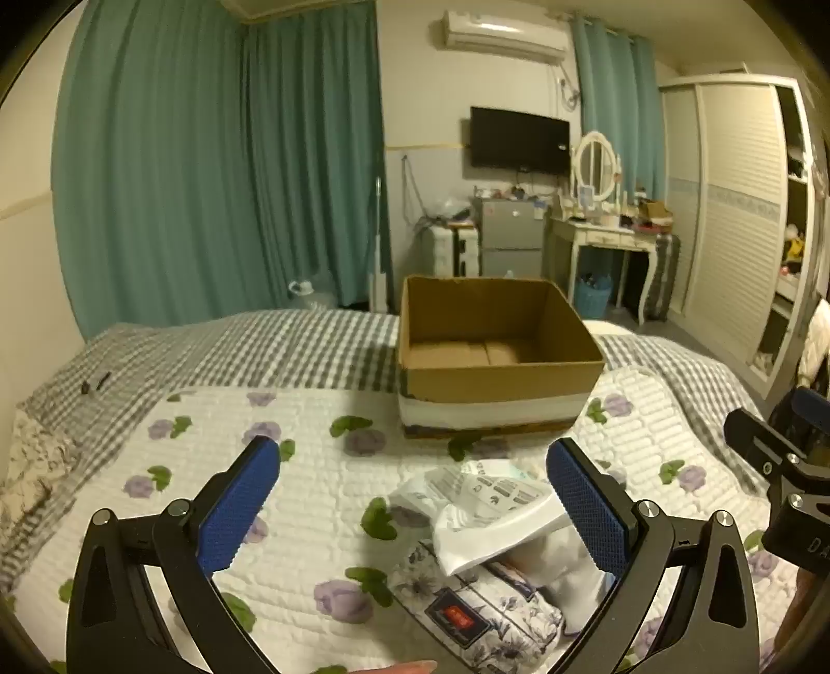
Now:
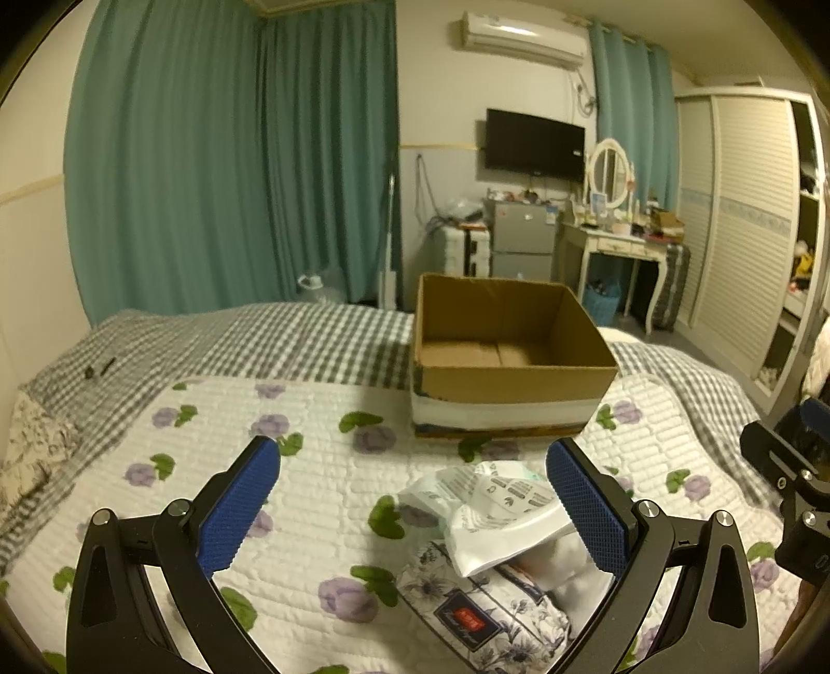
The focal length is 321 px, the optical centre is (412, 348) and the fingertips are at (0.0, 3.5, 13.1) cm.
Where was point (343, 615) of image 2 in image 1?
[339, 616]
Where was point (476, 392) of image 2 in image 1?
[461, 392]
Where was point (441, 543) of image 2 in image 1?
[428, 542]
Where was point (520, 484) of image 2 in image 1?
[505, 482]
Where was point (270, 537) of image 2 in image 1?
[266, 542]
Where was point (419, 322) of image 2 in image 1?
[405, 324]
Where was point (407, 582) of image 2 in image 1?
[397, 582]
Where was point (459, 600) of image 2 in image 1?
[448, 599]
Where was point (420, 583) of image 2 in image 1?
[410, 582]
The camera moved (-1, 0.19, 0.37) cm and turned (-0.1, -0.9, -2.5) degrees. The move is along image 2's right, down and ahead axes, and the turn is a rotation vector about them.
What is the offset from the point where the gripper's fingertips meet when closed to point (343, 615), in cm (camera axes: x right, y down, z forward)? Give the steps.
In image 1: (339, 616)
Lens distortion: too large to triangulate
Estimated depth ≈ 17.4 cm
Right of the camera ≈ -5.2 cm
Down from the camera ≈ 20.1 cm
Offset = (right, down, depth) - fingertips = (-5.2, 20.1, 17.4) - (0.0, 3.5, 13.1) = (-5.2, 16.6, 4.3) cm
Between the fingers? no
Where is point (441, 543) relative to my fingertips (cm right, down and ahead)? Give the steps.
In image 1: (428, 542)
Lens distortion: too large to triangulate
Estimated depth ≈ 17.6 cm
Right of the camera ≈ 1.8 cm
Down from the camera ≈ 12.4 cm
Offset = (right, down, depth) - fingertips = (1.8, 12.4, 17.6) - (0.0, 3.5, 13.1) = (1.8, 8.9, 4.5) cm
Between the fingers? no
